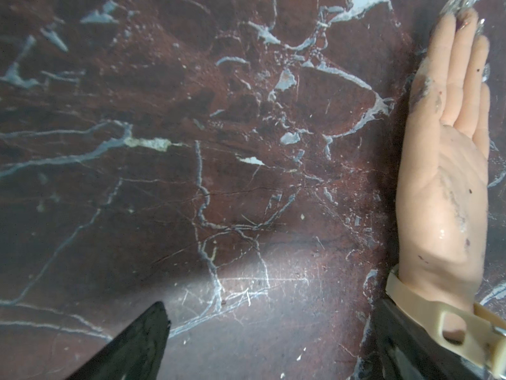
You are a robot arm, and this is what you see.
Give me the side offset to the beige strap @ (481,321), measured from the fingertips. I'd say 10.9 cm to the right.
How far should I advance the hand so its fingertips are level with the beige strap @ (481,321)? 0.6 cm or so.
